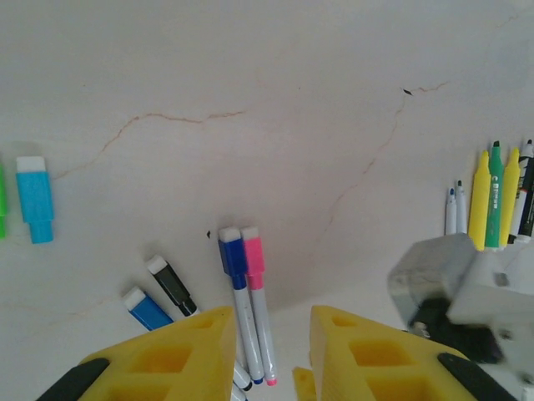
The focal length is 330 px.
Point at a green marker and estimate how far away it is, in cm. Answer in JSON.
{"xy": [494, 196], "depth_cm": 35.6}
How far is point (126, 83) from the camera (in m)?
0.182
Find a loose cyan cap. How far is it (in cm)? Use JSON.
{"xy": [36, 201], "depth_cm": 15.6}
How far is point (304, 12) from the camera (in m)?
0.238
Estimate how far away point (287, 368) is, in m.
0.244
